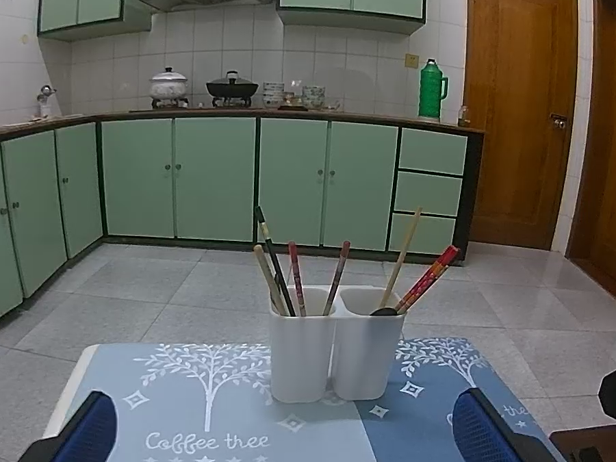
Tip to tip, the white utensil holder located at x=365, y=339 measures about 0.140m.
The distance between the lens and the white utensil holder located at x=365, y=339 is 0.455m.
